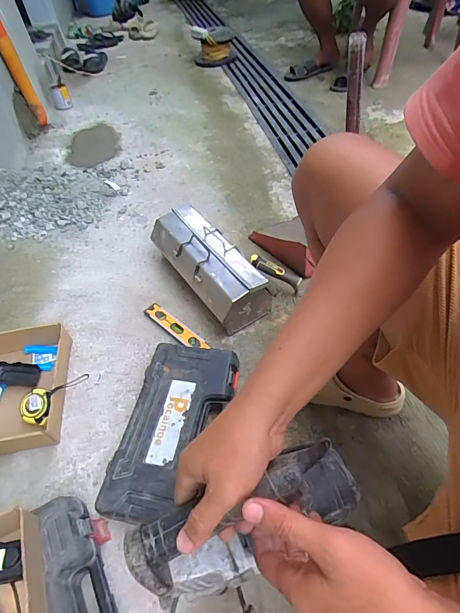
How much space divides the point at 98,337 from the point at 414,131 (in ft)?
2.715

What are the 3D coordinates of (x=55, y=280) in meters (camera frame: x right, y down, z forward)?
(-0.506, -0.074, 1.071)

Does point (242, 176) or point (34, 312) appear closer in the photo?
point (34, 312)

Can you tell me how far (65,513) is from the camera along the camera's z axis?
58.4cm

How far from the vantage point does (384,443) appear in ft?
2.375

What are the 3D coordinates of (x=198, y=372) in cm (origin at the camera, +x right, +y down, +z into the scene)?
(-6.6, 13.9, 77.5)

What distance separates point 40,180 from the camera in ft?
4.210

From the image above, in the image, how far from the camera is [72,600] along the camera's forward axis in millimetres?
539

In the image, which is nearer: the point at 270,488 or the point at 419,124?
the point at 419,124

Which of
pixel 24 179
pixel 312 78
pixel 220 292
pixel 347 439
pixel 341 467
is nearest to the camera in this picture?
pixel 341 467

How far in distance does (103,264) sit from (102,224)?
0.648ft

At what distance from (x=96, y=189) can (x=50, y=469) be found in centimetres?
93.4

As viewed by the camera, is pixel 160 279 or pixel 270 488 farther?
pixel 160 279

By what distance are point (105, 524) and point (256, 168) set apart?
1.189 meters

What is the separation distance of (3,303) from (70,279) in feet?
0.617

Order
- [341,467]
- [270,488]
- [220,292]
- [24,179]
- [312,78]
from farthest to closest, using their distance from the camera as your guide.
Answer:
[312,78] → [24,179] → [220,292] → [341,467] → [270,488]

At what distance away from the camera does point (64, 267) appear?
110.5cm

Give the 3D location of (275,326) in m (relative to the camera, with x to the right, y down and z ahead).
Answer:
(0.112, 0.051, 0.919)

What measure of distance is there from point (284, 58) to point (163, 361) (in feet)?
6.154

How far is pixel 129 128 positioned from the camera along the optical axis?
167.4 cm

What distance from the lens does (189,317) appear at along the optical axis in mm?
941

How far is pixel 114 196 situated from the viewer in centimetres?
130.1

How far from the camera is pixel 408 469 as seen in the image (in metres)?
0.691
